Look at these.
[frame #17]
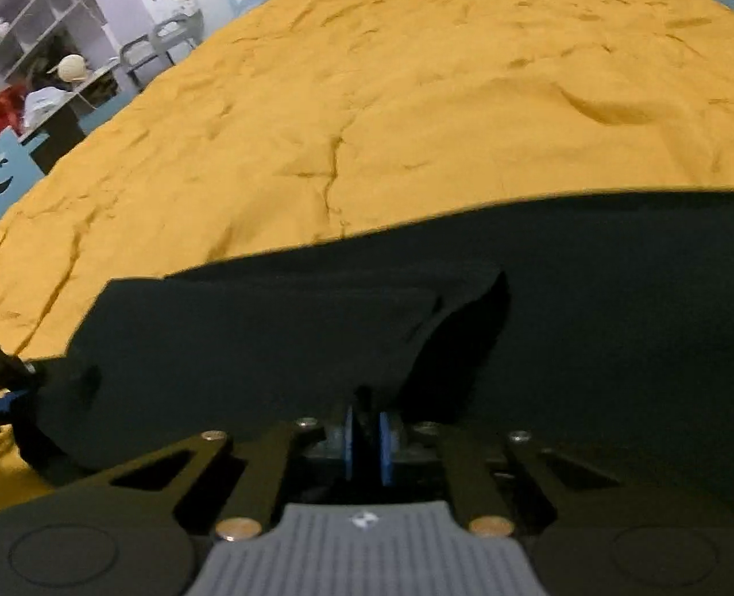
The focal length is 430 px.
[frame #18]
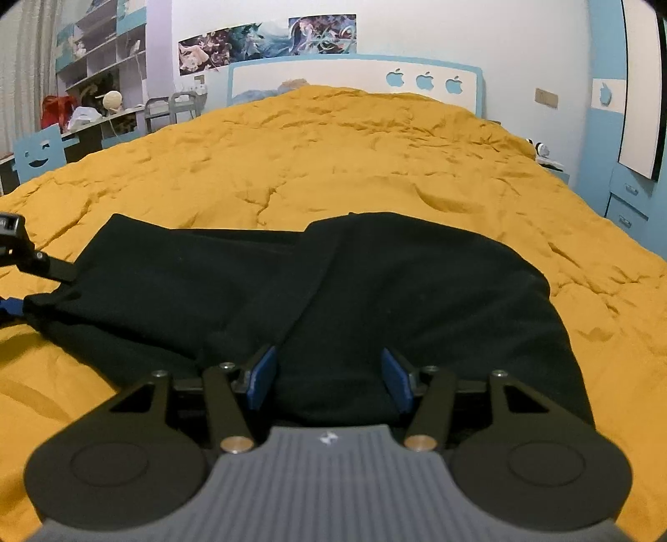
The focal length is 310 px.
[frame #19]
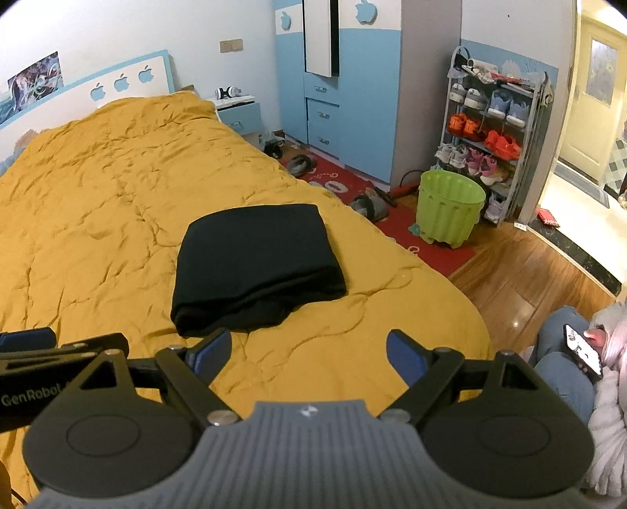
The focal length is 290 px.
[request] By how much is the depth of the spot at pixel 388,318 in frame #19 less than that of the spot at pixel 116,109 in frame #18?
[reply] 1.114 metres
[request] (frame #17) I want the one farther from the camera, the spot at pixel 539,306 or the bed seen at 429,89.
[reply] the bed seen at 429,89
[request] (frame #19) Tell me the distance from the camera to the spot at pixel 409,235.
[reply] 1.413 metres
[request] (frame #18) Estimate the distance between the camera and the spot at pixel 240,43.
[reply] 1.555 metres
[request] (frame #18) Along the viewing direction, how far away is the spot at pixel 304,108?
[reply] 1.224 metres
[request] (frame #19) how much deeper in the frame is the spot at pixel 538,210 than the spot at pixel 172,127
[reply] 0.368 metres
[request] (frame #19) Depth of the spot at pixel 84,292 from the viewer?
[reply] 0.403 metres
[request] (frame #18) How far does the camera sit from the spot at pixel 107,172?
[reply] 0.601 metres
